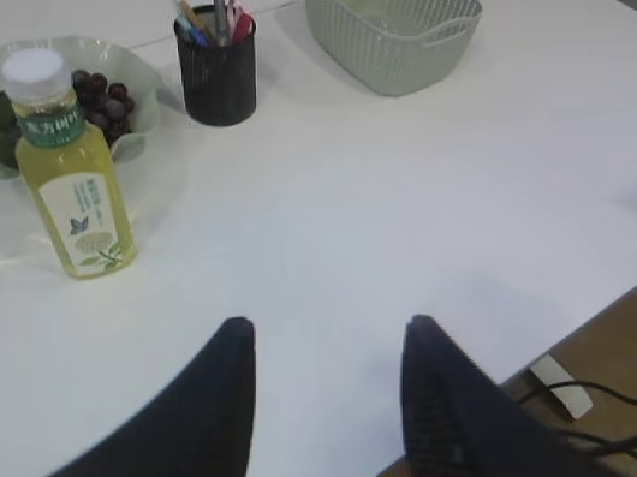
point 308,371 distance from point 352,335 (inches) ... 1.9
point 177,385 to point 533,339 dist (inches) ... 18.3
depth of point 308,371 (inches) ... 18.6
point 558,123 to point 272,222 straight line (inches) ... 14.4
